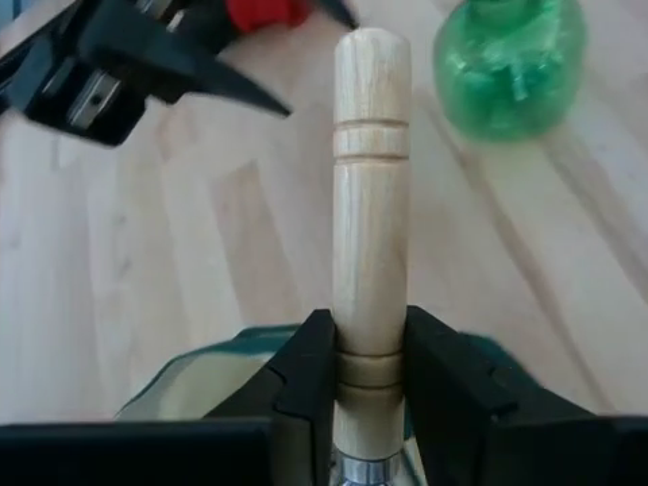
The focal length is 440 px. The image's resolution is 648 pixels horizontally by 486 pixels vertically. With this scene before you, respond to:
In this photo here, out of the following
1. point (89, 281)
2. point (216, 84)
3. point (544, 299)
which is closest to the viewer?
point (216, 84)

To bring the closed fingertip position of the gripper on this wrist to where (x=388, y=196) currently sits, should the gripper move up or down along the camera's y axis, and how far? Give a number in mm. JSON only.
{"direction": "up", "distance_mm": 29}

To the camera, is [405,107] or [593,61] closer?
[405,107]

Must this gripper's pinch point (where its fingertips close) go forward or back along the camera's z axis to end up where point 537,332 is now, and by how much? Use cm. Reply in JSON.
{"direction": "forward", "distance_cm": 13.3}

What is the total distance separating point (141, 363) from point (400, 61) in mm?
328

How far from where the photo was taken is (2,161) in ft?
1.722

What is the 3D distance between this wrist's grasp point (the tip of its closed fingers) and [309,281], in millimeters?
200

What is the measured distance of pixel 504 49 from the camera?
241mm

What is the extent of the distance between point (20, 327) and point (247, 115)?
296 millimetres

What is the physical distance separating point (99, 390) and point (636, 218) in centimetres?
39.5

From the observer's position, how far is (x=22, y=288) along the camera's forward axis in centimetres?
42.9

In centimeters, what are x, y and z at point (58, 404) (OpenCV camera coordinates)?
(-22.3, 13.6, 36.1)

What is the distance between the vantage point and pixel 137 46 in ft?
0.560

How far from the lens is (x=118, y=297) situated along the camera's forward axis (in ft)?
1.231

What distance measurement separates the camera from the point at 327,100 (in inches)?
14.07

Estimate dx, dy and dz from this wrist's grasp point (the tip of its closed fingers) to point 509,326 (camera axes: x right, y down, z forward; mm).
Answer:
(97, 27, 139)

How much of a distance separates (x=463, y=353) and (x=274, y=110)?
12.4cm

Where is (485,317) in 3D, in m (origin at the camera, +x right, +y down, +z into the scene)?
(0.094, 0.044, 0.255)

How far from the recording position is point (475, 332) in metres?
0.254

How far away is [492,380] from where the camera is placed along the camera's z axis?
0.068 meters

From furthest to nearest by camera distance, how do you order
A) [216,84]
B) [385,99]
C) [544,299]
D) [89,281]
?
[89,281] > [544,299] > [216,84] > [385,99]

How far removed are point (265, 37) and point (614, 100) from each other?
29.6 centimetres

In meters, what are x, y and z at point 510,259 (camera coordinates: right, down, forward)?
(0.112, 0.010, 0.261)

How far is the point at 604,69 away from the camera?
0.278 meters

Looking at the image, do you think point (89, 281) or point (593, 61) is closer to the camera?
point (593, 61)

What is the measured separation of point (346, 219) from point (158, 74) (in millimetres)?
146

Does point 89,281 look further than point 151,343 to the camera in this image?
Yes
